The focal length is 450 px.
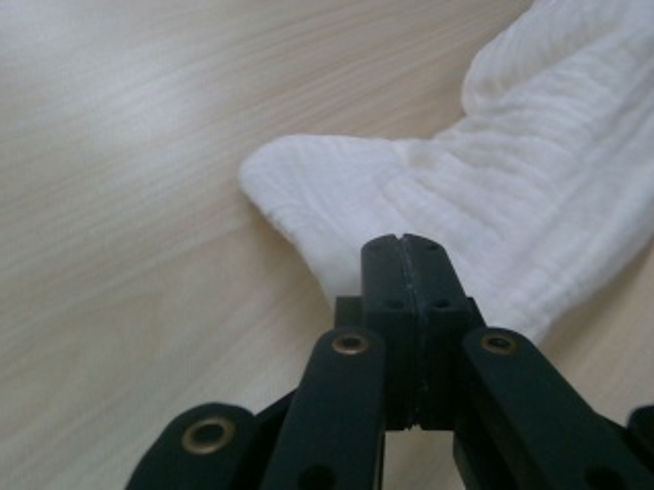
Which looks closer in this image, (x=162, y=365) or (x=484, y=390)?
(x=484, y=390)

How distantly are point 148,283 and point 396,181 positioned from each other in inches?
4.12

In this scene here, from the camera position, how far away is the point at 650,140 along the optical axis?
16.7 centimetres

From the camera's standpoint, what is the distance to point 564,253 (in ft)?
0.48

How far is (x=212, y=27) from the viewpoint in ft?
0.89

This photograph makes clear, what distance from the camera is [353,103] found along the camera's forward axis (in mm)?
236

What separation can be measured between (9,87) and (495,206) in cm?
23.6

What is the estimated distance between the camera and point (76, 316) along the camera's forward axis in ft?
0.52

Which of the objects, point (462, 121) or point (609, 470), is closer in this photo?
point (609, 470)

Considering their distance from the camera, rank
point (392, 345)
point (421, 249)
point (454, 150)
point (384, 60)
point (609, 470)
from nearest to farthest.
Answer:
point (609, 470), point (392, 345), point (421, 249), point (454, 150), point (384, 60)

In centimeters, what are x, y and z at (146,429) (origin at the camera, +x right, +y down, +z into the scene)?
(-5.4, 5.5, 13.7)

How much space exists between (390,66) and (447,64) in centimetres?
3.6

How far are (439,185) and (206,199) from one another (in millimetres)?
98

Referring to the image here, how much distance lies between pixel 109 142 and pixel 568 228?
19.6 cm

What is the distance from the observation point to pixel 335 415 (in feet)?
0.19

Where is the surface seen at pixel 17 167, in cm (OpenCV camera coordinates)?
(-13.1, -3.3, 19.7)

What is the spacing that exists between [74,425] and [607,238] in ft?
0.60

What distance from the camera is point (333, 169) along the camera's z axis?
0.19 meters

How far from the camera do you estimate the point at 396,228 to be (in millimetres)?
171

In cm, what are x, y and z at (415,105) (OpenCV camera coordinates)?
(4.8, -7.6, 23.8)

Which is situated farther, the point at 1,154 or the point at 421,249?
the point at 1,154

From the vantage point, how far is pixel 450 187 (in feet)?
0.59

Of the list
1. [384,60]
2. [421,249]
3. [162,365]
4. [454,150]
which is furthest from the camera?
[384,60]
